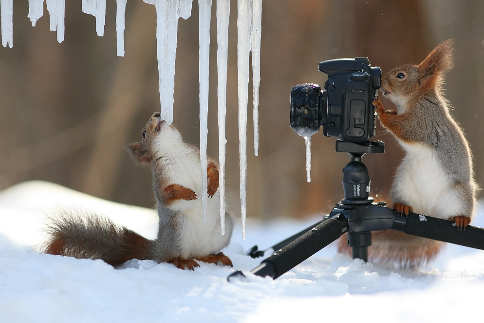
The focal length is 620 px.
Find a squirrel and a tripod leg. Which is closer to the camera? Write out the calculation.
Squirrel: at (424, 158), depth ≈ 78.1 cm
Tripod leg: at (300, 248), depth ≈ 66.0 cm
Compare the depths: 66.0 < 78.1
Closer: tripod leg
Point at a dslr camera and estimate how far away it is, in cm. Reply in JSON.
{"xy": [338, 101], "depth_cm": 73.6}
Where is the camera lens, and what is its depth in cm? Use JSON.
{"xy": [305, 108], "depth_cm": 75.0}
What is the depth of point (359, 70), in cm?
73.7
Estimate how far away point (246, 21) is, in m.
0.76
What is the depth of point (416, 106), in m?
0.79
